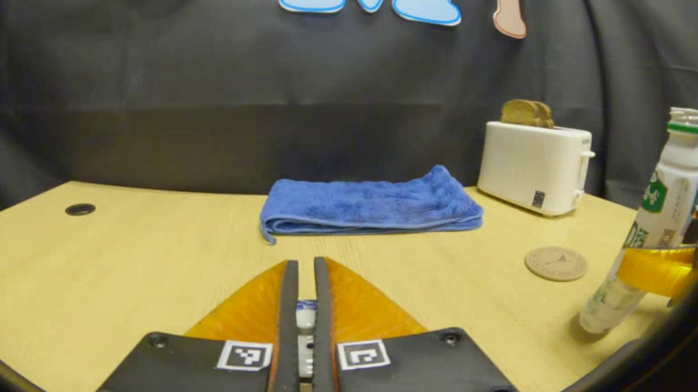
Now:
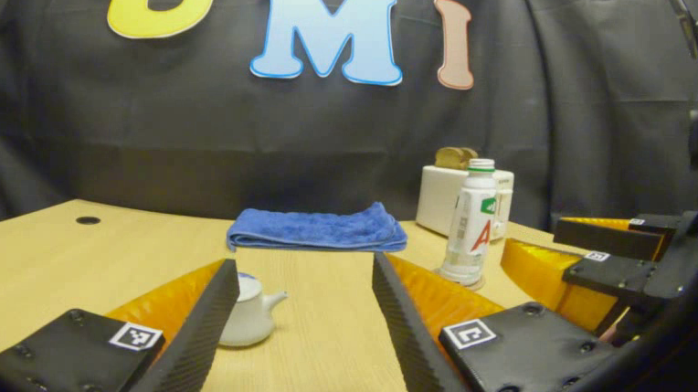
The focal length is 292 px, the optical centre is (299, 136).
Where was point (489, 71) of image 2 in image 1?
[539, 23]
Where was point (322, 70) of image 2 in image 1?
[369, 4]
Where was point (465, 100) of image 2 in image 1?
[517, 51]
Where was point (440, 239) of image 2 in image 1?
[515, 210]
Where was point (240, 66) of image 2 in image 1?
[266, 0]
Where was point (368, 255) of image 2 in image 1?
[445, 236]
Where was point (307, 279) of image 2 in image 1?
[383, 277]
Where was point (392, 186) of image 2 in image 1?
[449, 145]
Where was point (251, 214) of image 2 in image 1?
[287, 186]
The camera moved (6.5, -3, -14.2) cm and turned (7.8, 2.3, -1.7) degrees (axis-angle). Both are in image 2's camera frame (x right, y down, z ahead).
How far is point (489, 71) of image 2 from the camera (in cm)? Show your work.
Match in image 1: (539, 23)
Lens distortion: too large to triangulate
Depth by eye: about 77.3 cm
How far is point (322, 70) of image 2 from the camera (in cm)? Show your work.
Match in image 1: (369, 4)
Lens distortion: too large to triangulate
Depth by eye: about 68.4 cm
